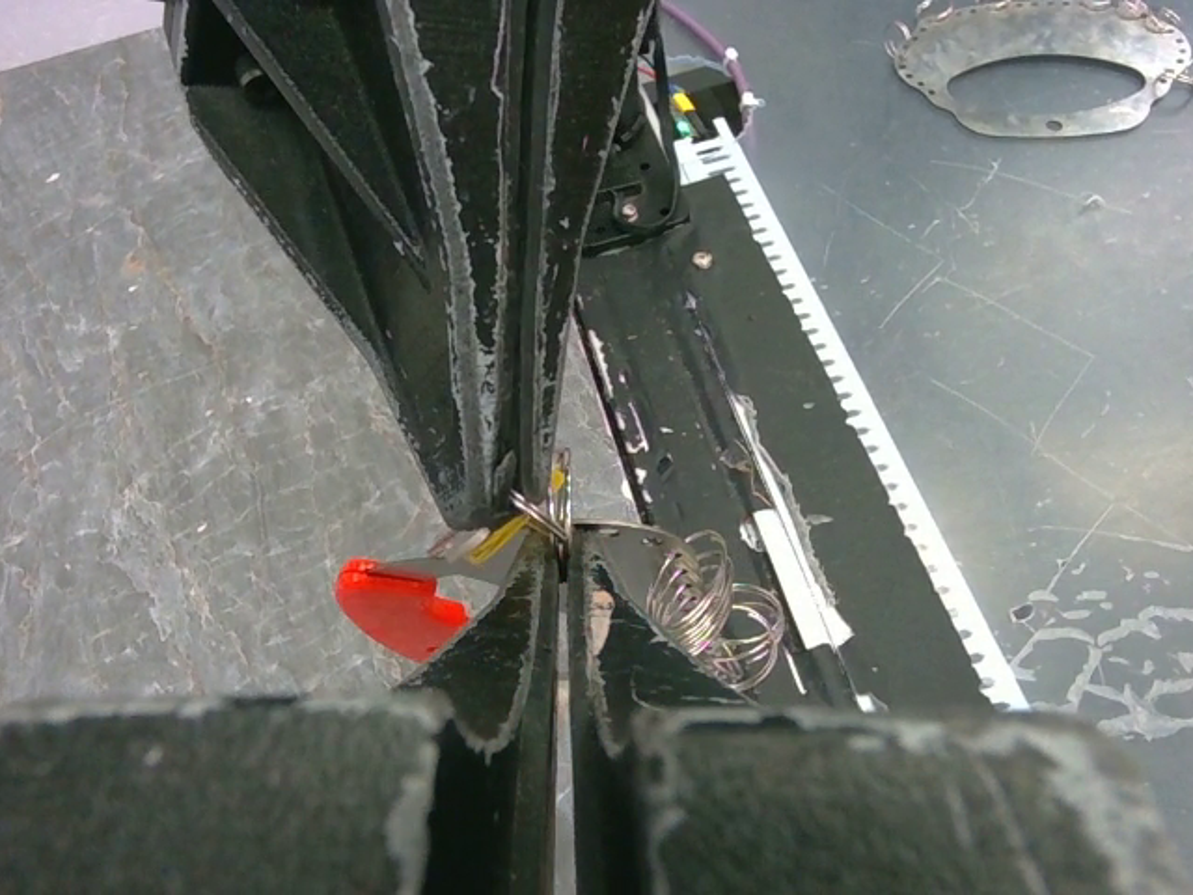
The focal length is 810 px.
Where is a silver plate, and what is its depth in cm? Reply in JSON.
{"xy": [966, 38], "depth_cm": 52.2}
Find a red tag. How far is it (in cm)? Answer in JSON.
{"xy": [396, 606], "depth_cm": 17.5}
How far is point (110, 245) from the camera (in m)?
0.54
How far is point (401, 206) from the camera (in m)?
0.10
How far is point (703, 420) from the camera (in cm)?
42.1
